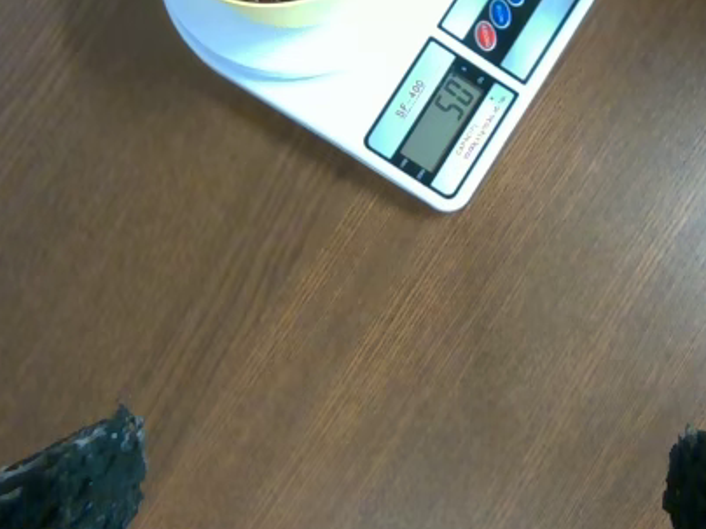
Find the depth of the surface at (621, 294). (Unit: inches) 11.4 inches
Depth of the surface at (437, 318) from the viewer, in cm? 30.3 centimeters
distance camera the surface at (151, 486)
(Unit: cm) 31.9 centimeters
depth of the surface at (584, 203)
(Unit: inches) 11.6 inches
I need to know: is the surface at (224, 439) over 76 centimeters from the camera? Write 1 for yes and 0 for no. 0
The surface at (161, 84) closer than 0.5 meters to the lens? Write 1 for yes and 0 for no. 1
